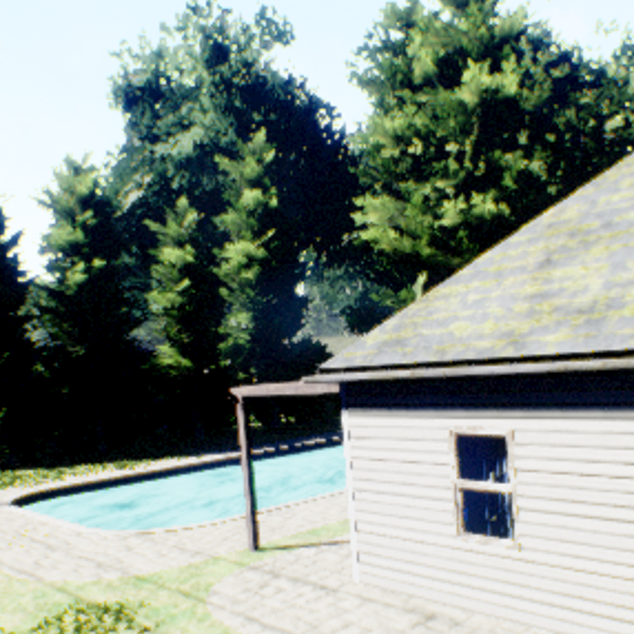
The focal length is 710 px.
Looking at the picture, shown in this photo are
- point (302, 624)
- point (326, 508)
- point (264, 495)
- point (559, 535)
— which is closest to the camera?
point (559, 535)

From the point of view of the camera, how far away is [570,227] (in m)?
10.3

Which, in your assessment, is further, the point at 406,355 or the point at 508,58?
the point at 508,58

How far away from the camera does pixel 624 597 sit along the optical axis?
7673 mm

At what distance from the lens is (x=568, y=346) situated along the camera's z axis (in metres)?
8.06

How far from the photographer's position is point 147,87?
180ft

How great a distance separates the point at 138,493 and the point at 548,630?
1976cm

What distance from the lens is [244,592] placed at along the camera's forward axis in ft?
35.6

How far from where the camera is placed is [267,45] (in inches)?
1988

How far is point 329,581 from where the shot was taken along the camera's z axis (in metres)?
11.1

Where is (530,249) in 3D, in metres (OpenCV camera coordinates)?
(3.15, -0.94, 10.45)

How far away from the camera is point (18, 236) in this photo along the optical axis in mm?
31856

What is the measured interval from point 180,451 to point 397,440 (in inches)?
911

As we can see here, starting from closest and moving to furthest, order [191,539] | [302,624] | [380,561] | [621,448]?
[621,448], [302,624], [380,561], [191,539]

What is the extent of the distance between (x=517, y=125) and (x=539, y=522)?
107 feet

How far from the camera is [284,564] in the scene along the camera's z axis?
12.3 meters

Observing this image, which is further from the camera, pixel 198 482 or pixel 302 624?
pixel 198 482

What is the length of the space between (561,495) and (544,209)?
3346 cm

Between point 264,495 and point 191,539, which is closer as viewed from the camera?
point 191,539

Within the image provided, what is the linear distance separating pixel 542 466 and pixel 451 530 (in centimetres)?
179

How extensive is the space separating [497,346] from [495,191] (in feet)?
97.2

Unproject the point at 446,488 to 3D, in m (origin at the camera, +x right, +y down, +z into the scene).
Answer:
(1.82, 2.42, 9.58)

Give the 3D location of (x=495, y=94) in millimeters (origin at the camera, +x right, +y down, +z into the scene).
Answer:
(9161, -11055, 37273)
